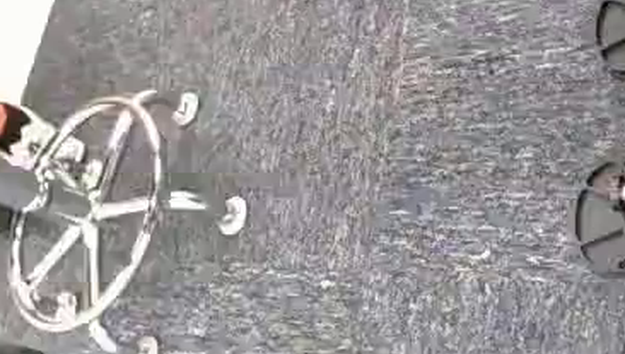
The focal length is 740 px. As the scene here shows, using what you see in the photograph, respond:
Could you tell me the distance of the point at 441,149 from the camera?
734 mm

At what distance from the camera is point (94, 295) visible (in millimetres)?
934

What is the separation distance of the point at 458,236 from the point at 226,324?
288mm

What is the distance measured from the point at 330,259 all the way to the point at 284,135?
174 mm

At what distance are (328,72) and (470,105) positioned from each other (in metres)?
0.194

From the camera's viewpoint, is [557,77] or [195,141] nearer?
[557,77]

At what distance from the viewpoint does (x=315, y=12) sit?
0.908 m

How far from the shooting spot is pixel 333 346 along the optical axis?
2.386 ft

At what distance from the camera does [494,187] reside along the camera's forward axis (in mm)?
686

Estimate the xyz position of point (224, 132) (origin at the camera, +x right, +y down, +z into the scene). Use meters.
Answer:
(-0.108, -0.054, 0.931)

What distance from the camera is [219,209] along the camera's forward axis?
88.9cm

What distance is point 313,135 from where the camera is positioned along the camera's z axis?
0.842 metres

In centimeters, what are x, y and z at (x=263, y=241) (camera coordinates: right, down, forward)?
(-5.4, 7.4, 82.9)

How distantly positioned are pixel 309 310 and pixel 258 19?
0.402 metres

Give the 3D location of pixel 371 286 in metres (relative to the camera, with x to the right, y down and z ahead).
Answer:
(0.059, 0.109, 0.727)

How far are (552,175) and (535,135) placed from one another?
4.4cm

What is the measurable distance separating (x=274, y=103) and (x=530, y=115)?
0.325 metres

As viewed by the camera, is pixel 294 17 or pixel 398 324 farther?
pixel 294 17

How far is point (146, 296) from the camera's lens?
0.907 m

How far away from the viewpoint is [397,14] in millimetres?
830
